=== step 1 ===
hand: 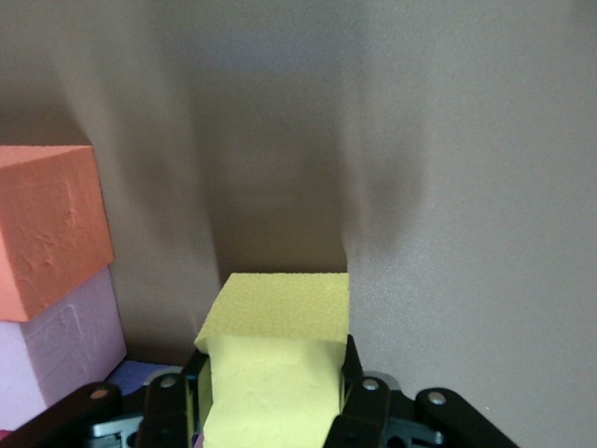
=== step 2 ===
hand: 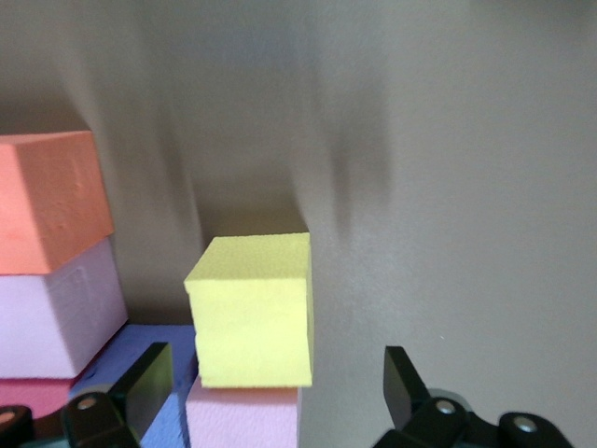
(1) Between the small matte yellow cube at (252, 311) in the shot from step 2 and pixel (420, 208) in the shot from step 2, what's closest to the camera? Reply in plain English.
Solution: For the small matte yellow cube at (252, 311) in the shot from step 2 versus pixel (420, 208) in the shot from step 2, closer to the camera is the small matte yellow cube at (252, 311) in the shot from step 2.
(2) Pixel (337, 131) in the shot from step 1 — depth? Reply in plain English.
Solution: Pixel (337, 131) in the shot from step 1 has a depth from the camera of 6.4in.
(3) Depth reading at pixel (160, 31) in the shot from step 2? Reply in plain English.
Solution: Pixel (160, 31) in the shot from step 2 appears at a camera distance of 7.4in.
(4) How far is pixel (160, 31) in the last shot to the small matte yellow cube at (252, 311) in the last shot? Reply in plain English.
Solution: Straight-line distance, pixel (160, 31) in the last shot to the small matte yellow cube at (252, 311) in the last shot: 6.0in.
